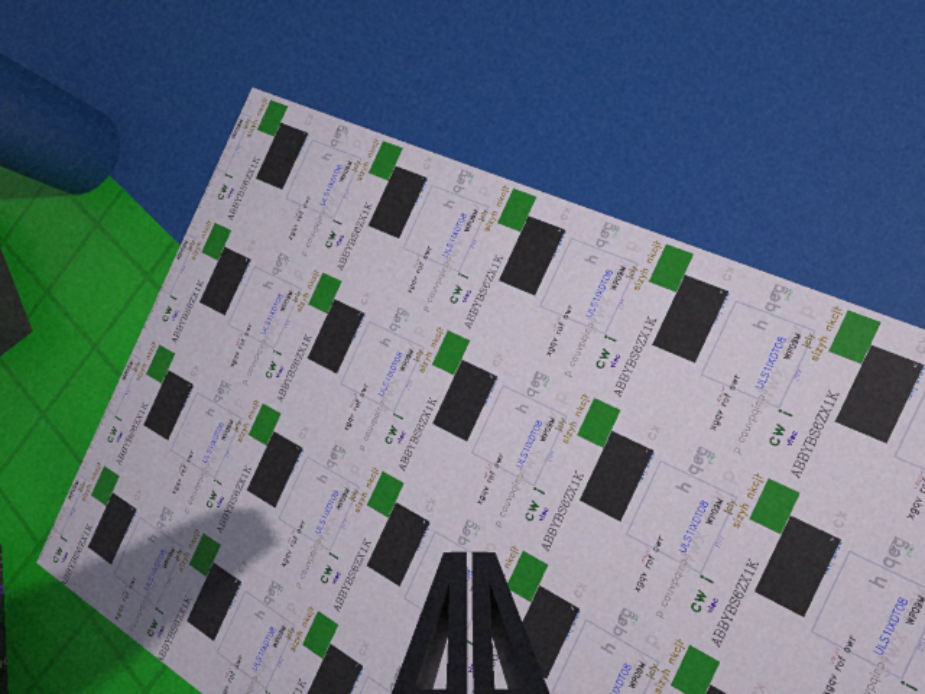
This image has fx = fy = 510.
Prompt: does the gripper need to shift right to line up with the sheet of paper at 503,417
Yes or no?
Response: yes

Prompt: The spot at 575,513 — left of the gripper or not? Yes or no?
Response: no

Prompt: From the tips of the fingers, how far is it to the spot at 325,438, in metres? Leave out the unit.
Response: 0.092

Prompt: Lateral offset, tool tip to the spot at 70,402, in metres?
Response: left by 0.164

